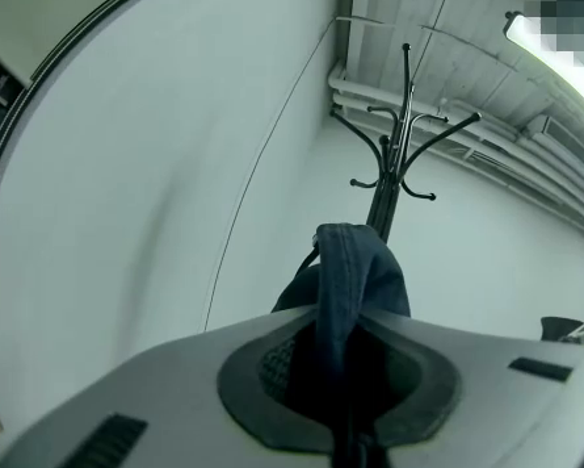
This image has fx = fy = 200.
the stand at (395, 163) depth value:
40.9 cm.
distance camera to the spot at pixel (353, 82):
139.9 cm.
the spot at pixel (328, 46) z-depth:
108.2 cm.
